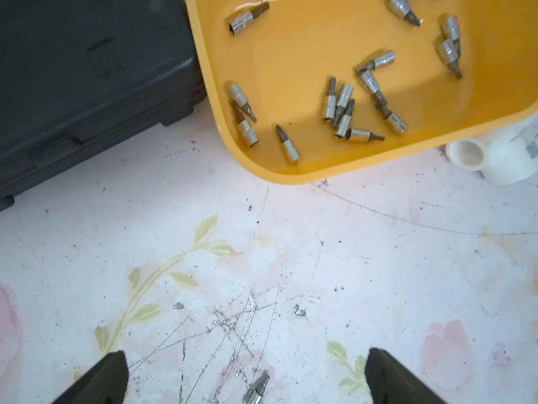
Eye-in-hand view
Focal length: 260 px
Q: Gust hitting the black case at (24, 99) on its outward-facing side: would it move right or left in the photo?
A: right
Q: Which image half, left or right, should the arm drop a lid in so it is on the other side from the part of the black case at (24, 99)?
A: right
